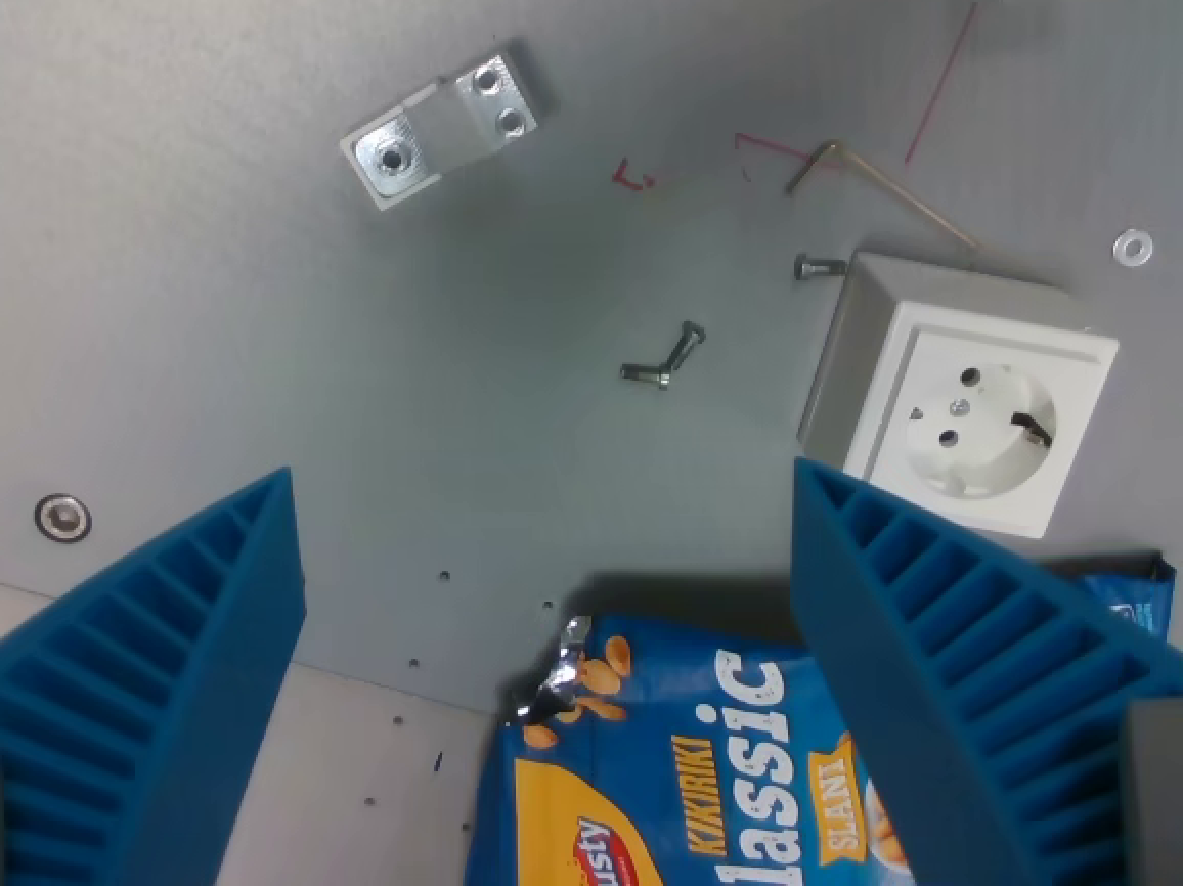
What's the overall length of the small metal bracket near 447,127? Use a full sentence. In the real world, the longest dimension of the small metal bracket near 447,127 is about 53 millimeters.
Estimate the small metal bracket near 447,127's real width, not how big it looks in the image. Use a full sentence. The estimated width of the small metal bracket near 447,127 is 24 millimeters.
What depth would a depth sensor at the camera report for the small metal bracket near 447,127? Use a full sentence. The small metal bracket near 447,127 lies at roughly 337 millimeters from the camera.
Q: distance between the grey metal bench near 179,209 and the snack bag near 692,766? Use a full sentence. The direct distance between the grey metal bench near 179,209 and the snack bag near 692,766 works out to 235 millimeters.
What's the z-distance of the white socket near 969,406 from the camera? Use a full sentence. The camera is separated from the white socket near 969,406 by 351 millimeters.
